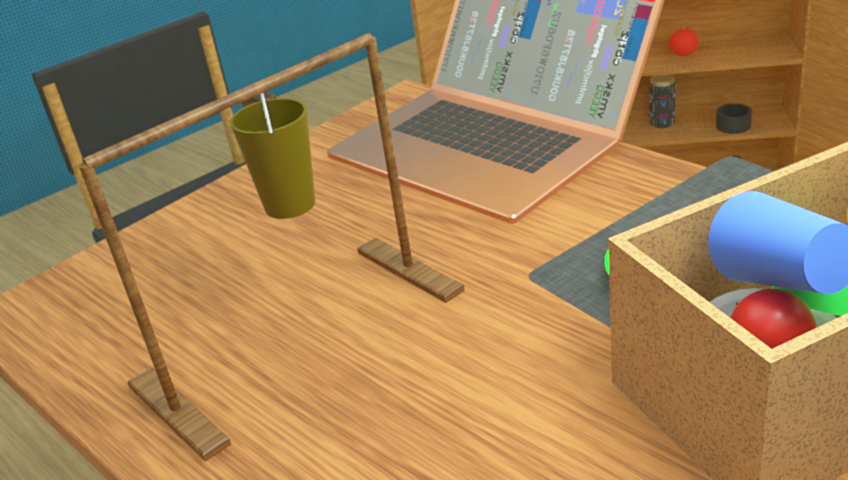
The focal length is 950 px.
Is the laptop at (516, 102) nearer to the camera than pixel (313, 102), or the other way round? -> That would be the laptop at (516, 102).
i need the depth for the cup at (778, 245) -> Around 76.9cm.
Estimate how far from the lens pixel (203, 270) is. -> Somewhere near 119.6cm.
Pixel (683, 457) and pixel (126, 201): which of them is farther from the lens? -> That would be pixel (126, 201).
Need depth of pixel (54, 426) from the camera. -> Its depth is about 101.8cm.
